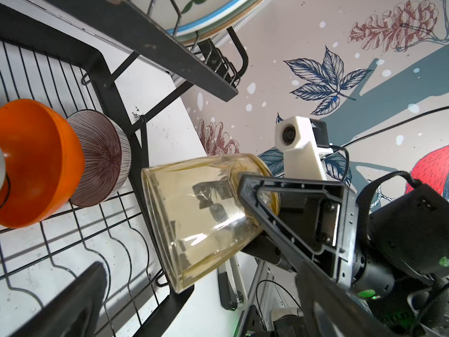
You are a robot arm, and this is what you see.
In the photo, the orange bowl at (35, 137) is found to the left of the gripper.
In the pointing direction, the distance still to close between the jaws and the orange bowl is 13.0cm.
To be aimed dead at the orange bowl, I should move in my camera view up.
